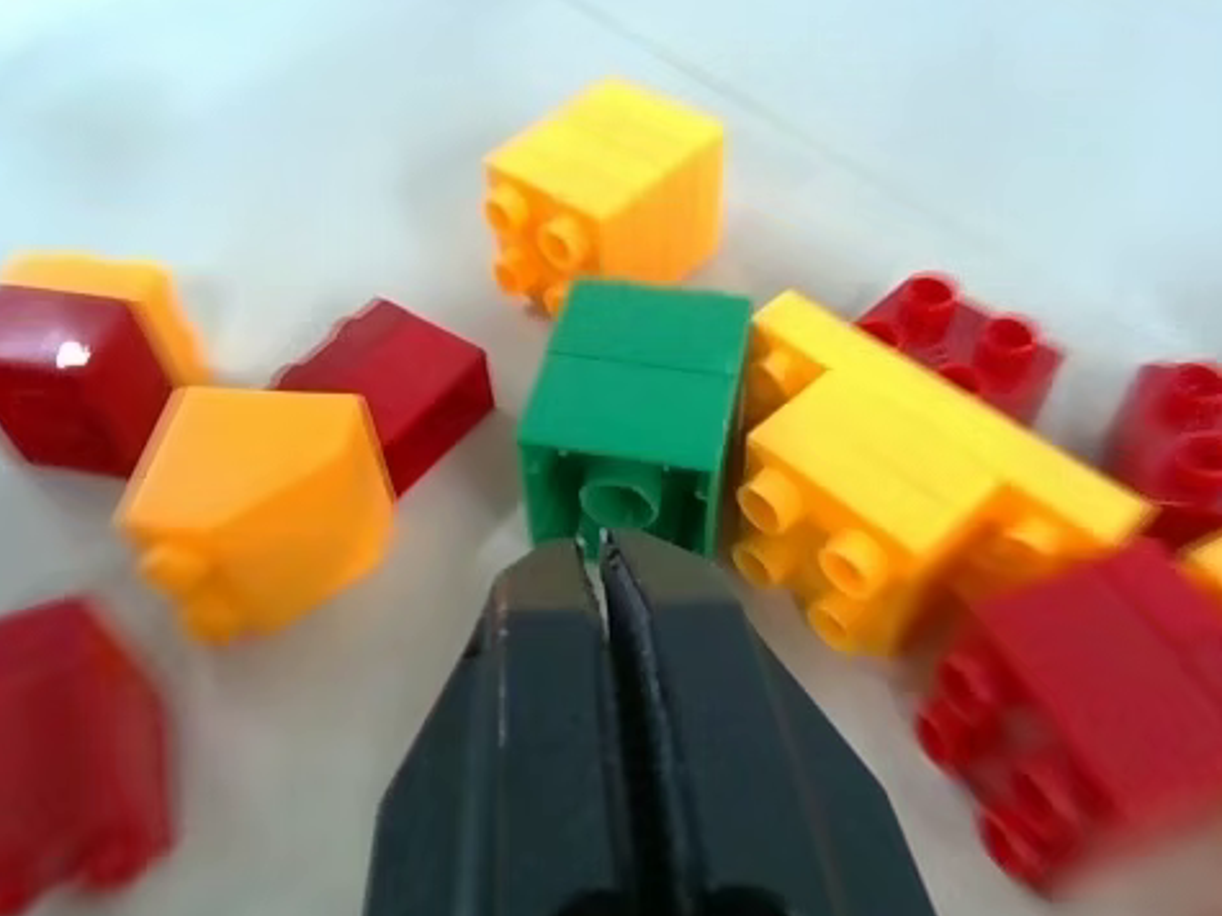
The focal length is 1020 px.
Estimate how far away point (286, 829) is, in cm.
14.5
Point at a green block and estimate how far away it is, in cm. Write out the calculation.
Pixel: (634, 412)
Endpoints: (528, 404), (731, 437)
Apparent size = sqrt((731 - 528)^2 + (437 - 404)^2) = 206 px
Actual size ≈ 3.0 cm
Distance = focal length * actual size / apparent size = 1020 * 3.0 / 206 = 14.9 cm
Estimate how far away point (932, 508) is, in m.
0.14
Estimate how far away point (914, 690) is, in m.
0.15
